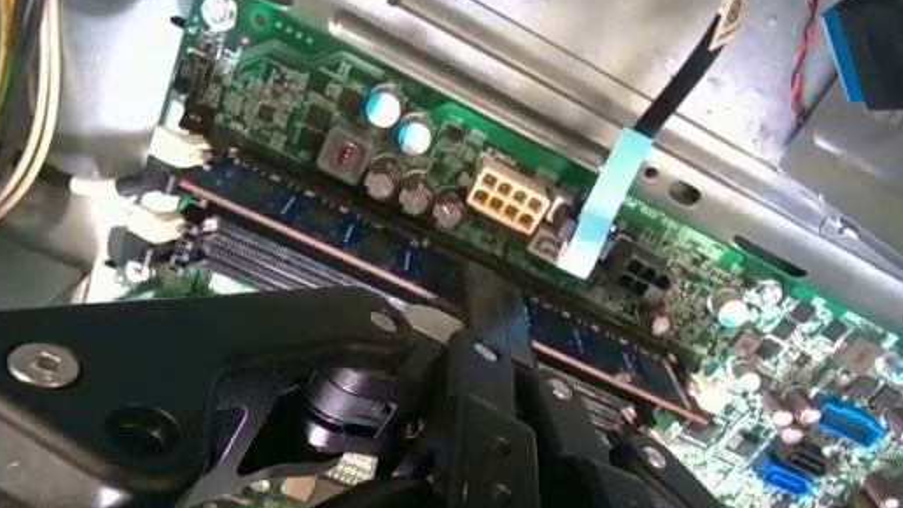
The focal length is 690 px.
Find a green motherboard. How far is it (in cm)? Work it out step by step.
Pixel: (814, 400)
Opposite edges: (172, 91), (900, 473)
Apparent size = √((900 − 172)² + (473 − 91)²) = 822 px
True size ≈ 24.1 cm
Distance = focal length × true size / apparent size = 690 × 24.1 / 822 = 20.2 cm
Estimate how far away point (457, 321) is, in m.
0.14
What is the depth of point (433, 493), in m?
0.08
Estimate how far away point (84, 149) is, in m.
0.18
